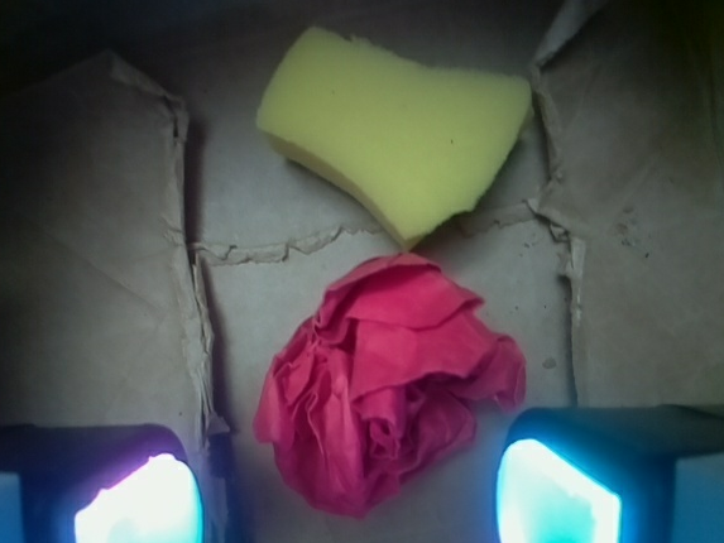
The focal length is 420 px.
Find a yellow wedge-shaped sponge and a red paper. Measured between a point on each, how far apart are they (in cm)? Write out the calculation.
Yellow wedge-shaped sponge: at (394, 126), depth: about 8.9 cm
Red paper: at (380, 380), depth: about 7.4 cm
Offset across the image: about 5.2 cm
Depth offset = 8.9 - 7.4 = 1.5 cm
Total distance = sqrt(offset across the image^2 + depth offset^2) = sqrt(5.2^2 + 1.5^2) = 5.4 cm
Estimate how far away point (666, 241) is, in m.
0.110
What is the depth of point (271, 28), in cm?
11.7
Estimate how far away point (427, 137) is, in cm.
8.9
